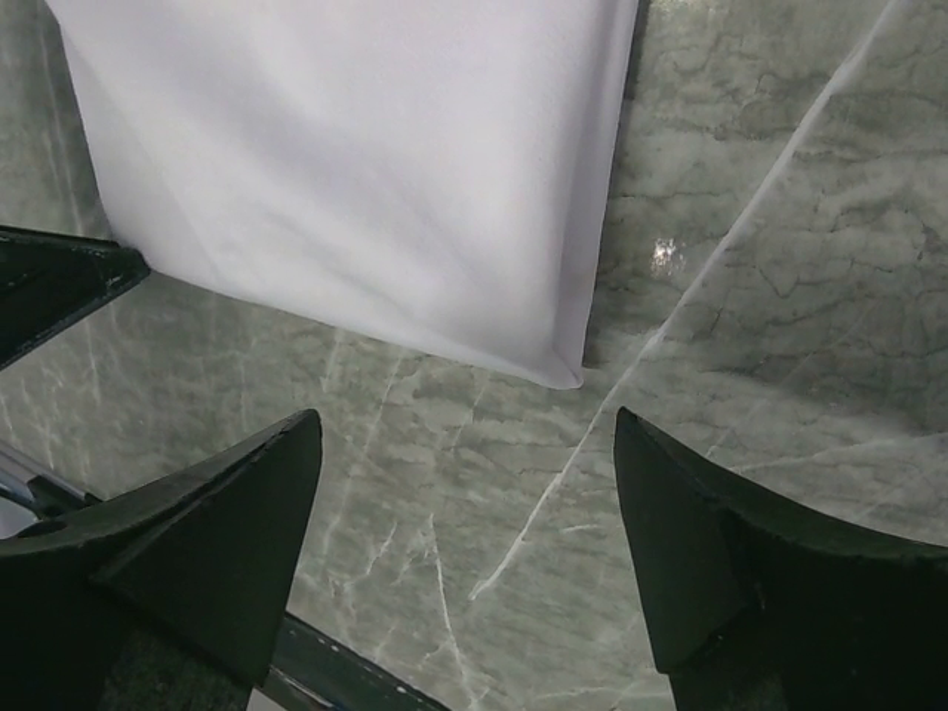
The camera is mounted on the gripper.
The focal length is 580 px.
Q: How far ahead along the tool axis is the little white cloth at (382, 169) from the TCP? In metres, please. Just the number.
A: 0.064
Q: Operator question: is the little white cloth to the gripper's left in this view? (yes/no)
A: Yes
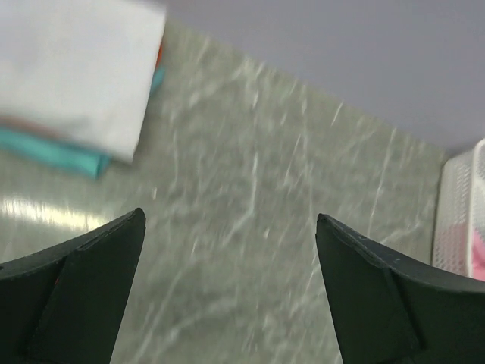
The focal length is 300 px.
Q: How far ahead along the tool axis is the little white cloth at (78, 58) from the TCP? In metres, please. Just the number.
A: 0.225
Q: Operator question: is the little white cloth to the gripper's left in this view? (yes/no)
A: Yes
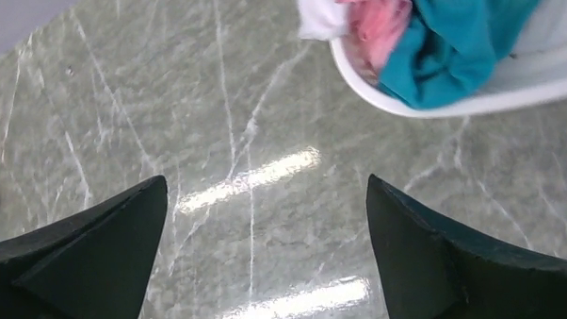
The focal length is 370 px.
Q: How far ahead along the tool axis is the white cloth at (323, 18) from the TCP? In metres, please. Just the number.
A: 0.185
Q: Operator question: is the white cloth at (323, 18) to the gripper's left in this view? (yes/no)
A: No
